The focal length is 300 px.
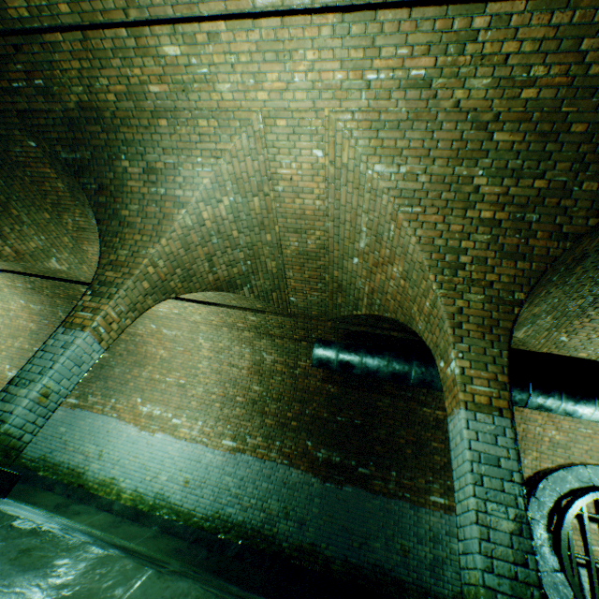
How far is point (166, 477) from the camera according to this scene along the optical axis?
7258 millimetres

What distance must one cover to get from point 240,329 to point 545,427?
7.43 metres

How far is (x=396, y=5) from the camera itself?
2.82m

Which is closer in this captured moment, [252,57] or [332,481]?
[252,57]

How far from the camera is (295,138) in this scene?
3.96m

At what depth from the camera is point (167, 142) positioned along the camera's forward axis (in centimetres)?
434

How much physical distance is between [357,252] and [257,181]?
1903mm

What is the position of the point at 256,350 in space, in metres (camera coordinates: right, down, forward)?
(-1.15, 1.37, 8.06)

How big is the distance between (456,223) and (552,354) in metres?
4.03

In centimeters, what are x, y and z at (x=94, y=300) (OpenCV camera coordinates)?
(-292, 2, 427)

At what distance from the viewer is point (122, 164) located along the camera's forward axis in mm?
4648

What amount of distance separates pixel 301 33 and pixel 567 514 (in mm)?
8988

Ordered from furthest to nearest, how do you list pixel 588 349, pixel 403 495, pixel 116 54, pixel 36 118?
pixel 403 495 → pixel 588 349 → pixel 36 118 → pixel 116 54

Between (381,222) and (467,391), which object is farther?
(381,222)

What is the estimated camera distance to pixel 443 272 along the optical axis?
3.68 meters

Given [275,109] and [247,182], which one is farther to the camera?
[247,182]

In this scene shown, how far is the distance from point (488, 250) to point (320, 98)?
266 cm

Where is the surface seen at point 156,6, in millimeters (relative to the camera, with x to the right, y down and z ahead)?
(-1554, -3195, 3262)

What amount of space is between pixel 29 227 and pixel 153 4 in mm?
5653

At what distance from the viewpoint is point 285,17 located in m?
3.00

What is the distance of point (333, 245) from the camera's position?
506 cm

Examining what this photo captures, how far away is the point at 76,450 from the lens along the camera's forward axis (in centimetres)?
784

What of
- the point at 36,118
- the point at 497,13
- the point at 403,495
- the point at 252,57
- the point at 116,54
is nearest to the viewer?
the point at 497,13
